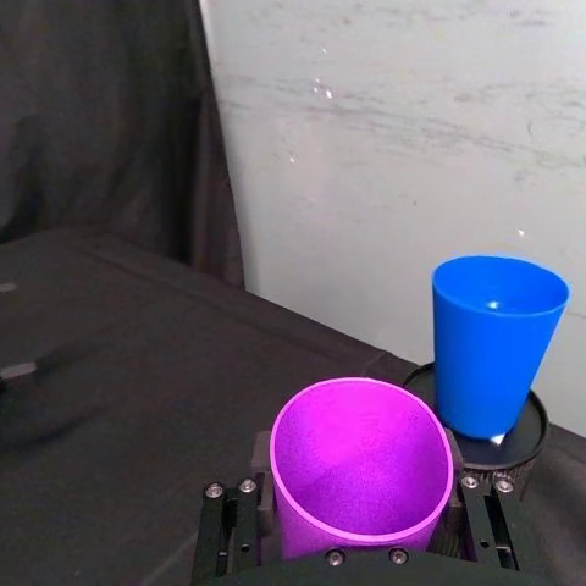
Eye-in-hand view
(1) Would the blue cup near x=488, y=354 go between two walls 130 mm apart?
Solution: Yep.
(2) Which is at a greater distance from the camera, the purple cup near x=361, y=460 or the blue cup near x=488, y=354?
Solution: blue cup
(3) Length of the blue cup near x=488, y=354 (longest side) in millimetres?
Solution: 93
